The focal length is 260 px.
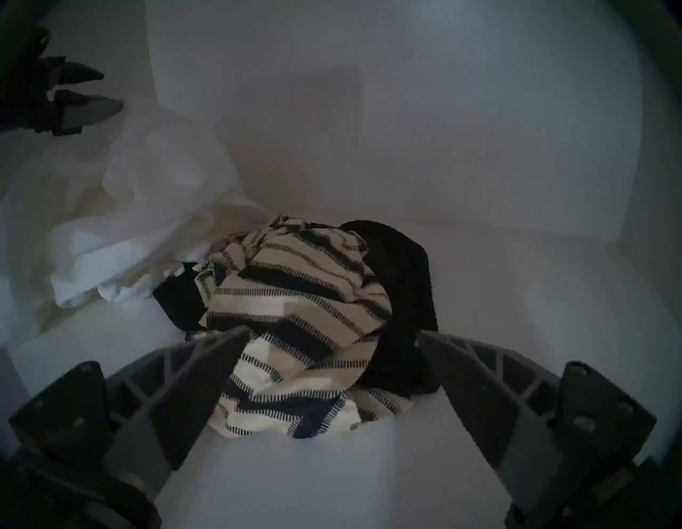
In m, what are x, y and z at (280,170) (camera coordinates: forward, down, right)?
(0.525, -0.187, -0.116)

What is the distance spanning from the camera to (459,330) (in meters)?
0.243

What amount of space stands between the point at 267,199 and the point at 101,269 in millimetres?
372

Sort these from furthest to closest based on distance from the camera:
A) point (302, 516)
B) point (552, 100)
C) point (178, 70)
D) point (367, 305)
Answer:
point (178, 70) > point (552, 100) > point (367, 305) > point (302, 516)

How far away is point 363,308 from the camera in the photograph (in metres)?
0.191

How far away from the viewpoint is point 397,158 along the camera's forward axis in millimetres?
441

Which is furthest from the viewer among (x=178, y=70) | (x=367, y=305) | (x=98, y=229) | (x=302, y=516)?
(x=178, y=70)

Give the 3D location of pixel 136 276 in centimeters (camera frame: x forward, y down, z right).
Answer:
(29.3, 1.9, -24.8)

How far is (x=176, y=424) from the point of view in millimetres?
64

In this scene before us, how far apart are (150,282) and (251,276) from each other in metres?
0.206

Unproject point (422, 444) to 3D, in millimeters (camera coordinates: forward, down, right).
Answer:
(158, 122, 57)

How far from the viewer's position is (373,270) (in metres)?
0.270

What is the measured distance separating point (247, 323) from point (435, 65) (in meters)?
0.435

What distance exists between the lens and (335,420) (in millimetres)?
155

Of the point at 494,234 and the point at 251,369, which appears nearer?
the point at 251,369

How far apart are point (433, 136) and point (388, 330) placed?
0.344 meters

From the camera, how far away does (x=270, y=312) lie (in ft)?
0.573

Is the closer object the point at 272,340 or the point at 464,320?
the point at 272,340

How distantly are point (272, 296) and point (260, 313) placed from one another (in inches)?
0.59

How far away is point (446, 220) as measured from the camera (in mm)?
468

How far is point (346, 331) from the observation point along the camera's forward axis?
173 millimetres

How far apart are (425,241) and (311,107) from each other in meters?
0.308

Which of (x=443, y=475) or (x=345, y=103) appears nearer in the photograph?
(x=443, y=475)
